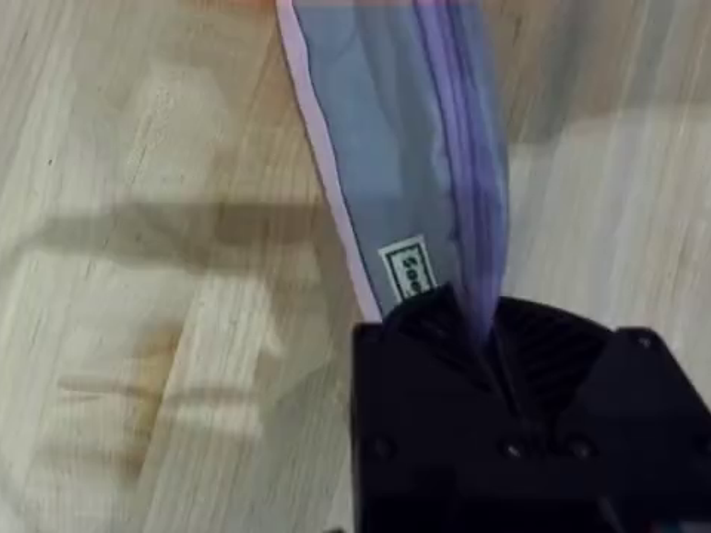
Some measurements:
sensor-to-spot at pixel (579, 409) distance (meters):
0.12
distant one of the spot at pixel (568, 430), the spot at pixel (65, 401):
spot at pixel (65, 401)
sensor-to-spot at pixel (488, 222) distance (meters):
0.18
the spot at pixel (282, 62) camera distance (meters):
0.26
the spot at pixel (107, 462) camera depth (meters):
0.24
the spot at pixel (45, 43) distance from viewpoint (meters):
0.24
